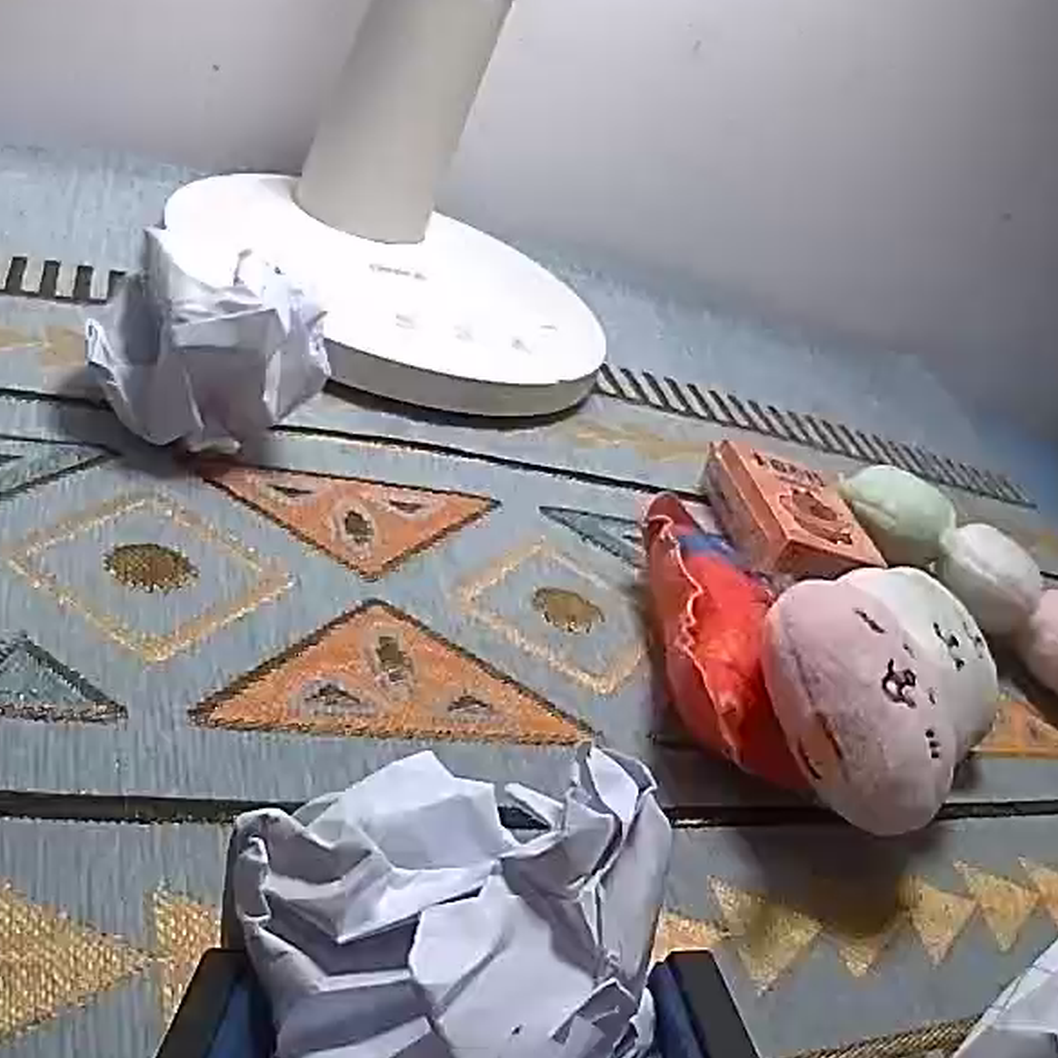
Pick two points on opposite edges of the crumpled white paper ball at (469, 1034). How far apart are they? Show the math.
True size ≈ 3.6 cm
Opposite edges: (276, 1042), (652, 1027)
Size in the image = √((652 - 276)² + (1042 - 1027)²) = 376 px
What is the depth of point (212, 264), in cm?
23.3
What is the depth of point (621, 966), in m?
0.102
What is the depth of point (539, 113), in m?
0.411
